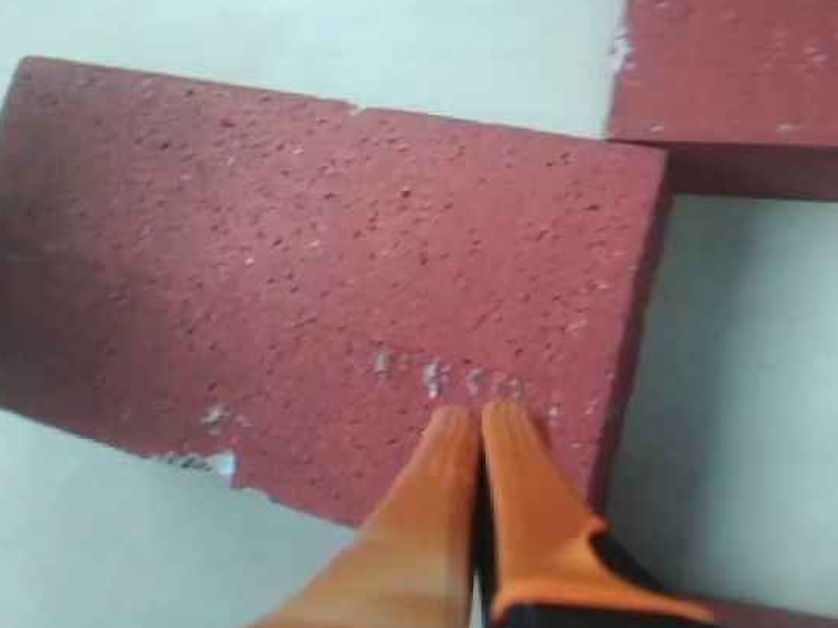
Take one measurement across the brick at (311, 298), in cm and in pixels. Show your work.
Physical size: about 11.4 cm
Edges: (281, 499), (341, 103)
Size in the image = sqrt((341 - 281)^2 + (499 - 103)^2) = 401 px
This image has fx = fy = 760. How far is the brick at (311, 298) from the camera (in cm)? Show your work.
Depth = focal length * physical size / size in the image = 760 * 11.4 / 401 = 21.6 cm
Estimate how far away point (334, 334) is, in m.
0.213
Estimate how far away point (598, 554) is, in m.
0.076
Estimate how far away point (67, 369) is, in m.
0.232
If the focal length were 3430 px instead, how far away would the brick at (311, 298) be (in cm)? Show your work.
Depth = focal length * physical size / size in the image = 3430 * 11.4 / 401 = 97.5 cm
